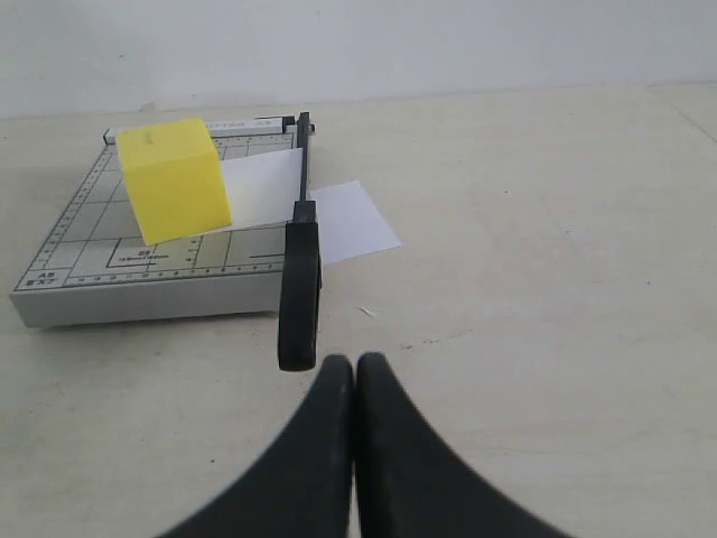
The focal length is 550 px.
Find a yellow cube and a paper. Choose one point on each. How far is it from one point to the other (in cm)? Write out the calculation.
Yellow cube: pixel (168, 159), depth ~ 35.6 cm
Paper: pixel (354, 230), depth ~ 45.3 cm
Offset across the image ~ 12.6 cm
Depth offset = 45.3 - 35.6 = 9.7 cm
Total distance = sqrt(offset across the image**2 + depth offset**2) = sqrt(12.6**2 + 9.7**2) = 15.9 cm
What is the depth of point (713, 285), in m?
0.38
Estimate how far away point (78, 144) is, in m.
0.61
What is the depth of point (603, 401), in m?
0.31
